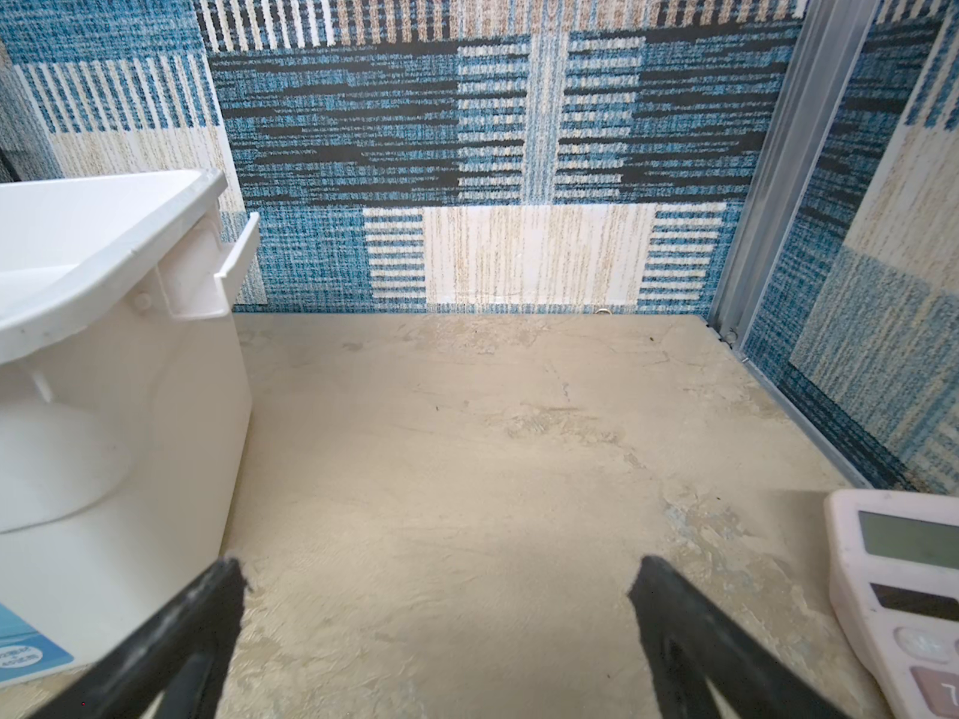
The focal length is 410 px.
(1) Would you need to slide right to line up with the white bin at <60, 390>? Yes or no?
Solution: no
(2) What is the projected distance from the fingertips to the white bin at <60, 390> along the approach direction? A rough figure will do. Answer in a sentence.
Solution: Only counting the approach direction, the white bin at <60, 390> is forward of the fingertip plane by 4 centimetres.
